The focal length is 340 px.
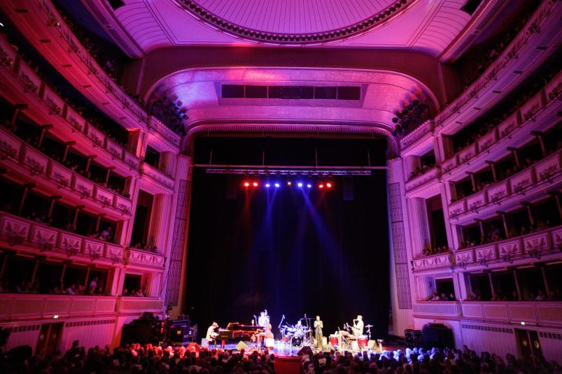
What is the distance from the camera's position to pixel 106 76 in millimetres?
13516

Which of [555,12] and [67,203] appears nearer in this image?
[555,12]

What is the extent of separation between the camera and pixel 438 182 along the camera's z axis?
15.3 meters

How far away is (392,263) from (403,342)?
4.06m

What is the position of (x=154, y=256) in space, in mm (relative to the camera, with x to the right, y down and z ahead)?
(-5940, 3271, 16016)

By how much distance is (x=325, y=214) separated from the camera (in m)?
20.3

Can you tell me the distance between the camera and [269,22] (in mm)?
15535

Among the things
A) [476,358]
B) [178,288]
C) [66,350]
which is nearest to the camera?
[476,358]

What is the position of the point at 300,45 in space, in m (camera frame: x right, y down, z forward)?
(0.96, -6.78, 16.40)

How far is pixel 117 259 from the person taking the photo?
13589mm

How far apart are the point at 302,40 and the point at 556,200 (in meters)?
12.1

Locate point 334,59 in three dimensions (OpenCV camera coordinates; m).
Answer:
(2.66, -6.34, 16.86)

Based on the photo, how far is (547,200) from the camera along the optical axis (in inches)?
430

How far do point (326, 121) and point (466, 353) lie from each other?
14.3 meters

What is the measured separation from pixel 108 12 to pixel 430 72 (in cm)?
1454

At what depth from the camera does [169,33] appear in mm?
16114

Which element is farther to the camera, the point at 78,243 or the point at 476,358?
the point at 78,243

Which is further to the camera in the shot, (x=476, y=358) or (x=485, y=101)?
(x=485, y=101)

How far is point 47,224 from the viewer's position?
10686 mm

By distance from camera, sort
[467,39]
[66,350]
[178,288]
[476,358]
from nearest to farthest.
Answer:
[476,358] < [66,350] < [467,39] < [178,288]

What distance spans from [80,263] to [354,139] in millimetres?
15738

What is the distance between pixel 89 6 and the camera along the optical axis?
13.6 m

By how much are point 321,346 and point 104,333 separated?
8.82m
